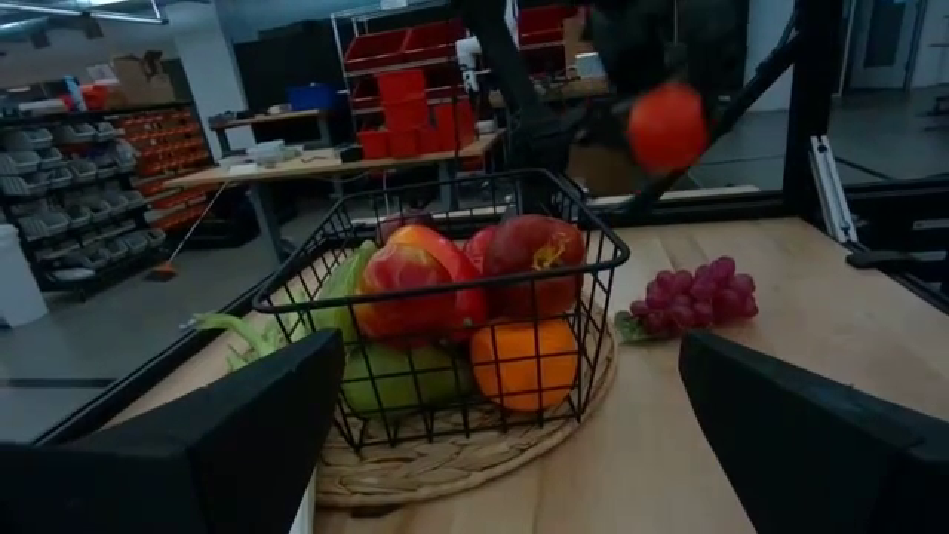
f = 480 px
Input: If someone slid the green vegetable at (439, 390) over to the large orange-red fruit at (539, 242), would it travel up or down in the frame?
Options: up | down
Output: up
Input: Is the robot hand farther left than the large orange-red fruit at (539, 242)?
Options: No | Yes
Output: Yes
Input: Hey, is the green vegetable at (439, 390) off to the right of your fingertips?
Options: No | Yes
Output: No
